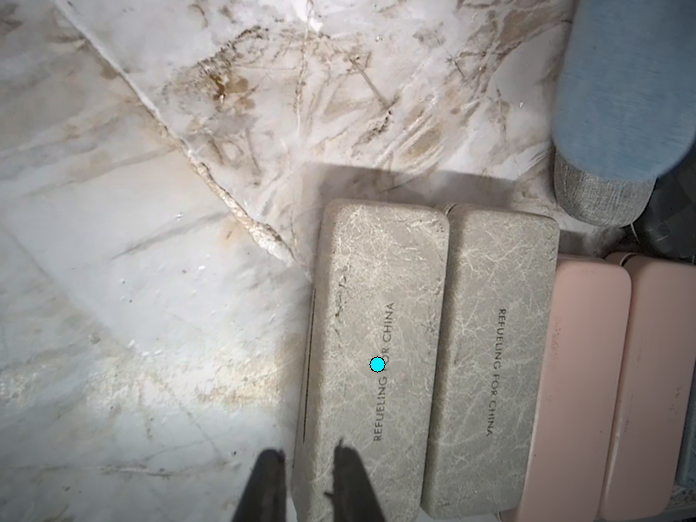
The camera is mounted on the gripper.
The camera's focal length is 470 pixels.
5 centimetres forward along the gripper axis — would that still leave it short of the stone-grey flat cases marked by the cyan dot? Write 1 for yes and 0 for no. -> 1
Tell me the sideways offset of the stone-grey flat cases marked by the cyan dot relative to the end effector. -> The lateral shift required before the jaws line up with the stone-grey flat cases marked by the cyan dot is 3.2 centimetres to the right.
